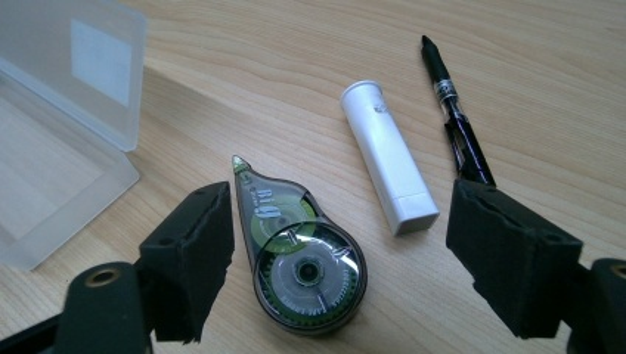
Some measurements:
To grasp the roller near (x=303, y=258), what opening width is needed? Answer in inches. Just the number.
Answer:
1.8
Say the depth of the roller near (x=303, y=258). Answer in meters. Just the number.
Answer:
0.140
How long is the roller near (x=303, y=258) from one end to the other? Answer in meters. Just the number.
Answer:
0.071
